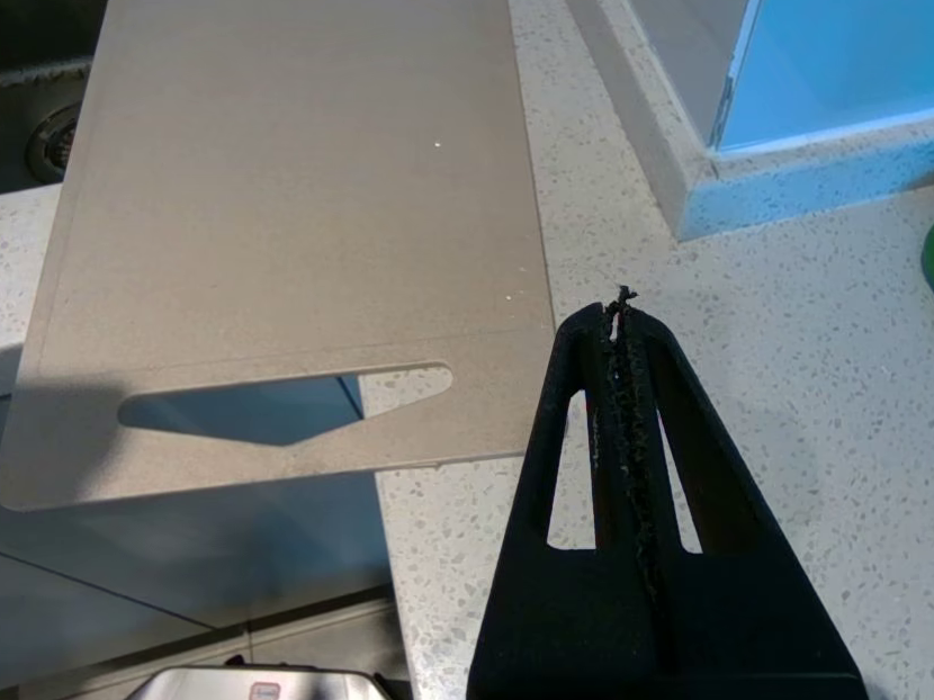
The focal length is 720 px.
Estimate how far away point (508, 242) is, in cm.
37.6
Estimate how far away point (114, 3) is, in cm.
46.1
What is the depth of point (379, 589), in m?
1.166
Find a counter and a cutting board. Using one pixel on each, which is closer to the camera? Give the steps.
Counter: pixel (810, 421), depth ~ 33.4 cm
Cutting board: pixel (295, 196), depth ~ 38.9 cm
Comparison: 33.4 < 38.9
Closer to the camera: counter
